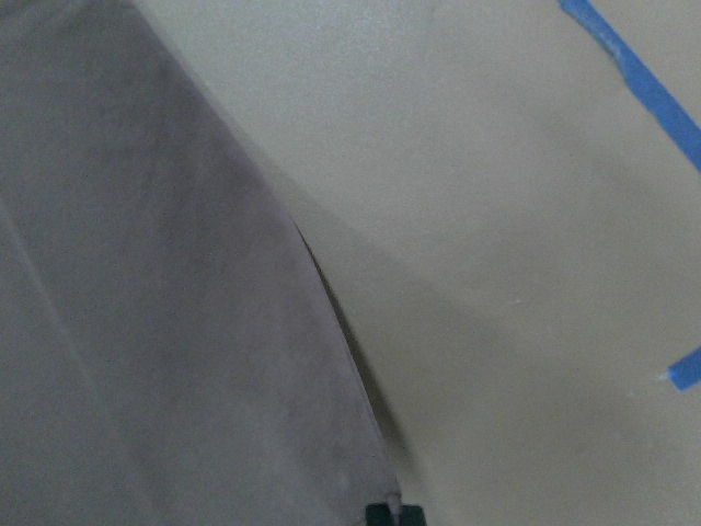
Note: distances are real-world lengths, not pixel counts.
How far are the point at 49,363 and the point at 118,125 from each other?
0.403 feet

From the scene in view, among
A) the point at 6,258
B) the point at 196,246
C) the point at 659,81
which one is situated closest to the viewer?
the point at 659,81

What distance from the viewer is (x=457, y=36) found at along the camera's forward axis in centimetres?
21.8

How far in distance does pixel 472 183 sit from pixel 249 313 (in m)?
0.113

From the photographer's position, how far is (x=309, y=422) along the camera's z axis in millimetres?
214

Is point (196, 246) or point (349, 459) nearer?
point (349, 459)

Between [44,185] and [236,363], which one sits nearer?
[236,363]

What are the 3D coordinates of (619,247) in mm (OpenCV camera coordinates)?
(106, -6, 201)

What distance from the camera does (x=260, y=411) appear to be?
0.222 metres

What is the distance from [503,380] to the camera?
208mm

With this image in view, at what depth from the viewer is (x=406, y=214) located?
0.718ft

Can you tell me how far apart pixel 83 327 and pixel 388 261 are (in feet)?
0.503

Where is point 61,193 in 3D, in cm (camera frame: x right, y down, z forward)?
(-14.5, -3.4, 25.3)

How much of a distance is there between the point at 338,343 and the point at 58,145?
0.175m

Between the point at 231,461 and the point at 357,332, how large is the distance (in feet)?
0.264

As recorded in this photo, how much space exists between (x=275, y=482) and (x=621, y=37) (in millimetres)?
233

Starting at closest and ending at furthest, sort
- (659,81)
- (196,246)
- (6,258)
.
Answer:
(659,81) → (196,246) → (6,258)

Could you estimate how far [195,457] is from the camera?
0.230 m

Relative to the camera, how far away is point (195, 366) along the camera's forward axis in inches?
9.20

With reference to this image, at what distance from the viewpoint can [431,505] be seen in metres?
0.212

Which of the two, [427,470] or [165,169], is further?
[165,169]

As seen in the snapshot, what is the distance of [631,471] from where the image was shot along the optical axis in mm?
197

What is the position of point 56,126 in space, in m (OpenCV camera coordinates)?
(-0.150, -0.068, 0.256)
